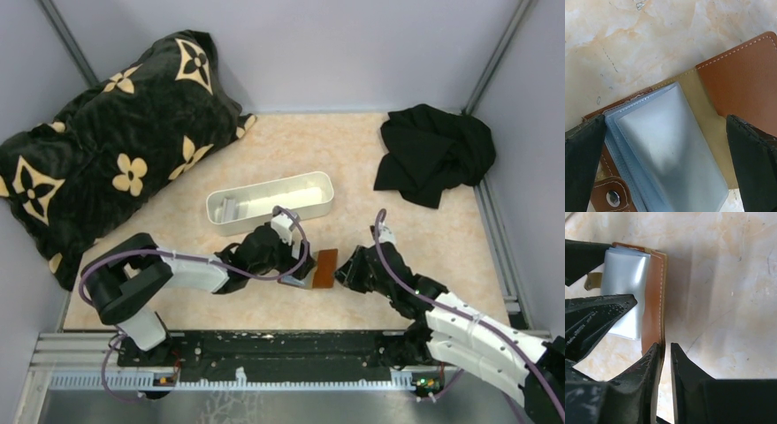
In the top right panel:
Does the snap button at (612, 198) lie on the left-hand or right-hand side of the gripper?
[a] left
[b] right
a
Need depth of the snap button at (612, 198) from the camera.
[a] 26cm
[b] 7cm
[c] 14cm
c
